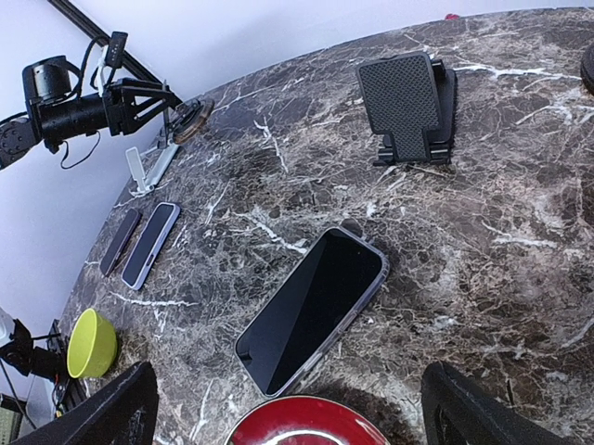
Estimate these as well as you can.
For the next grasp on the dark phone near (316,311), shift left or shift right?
right

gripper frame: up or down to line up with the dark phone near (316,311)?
down

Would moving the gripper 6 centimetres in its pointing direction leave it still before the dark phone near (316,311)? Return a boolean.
true

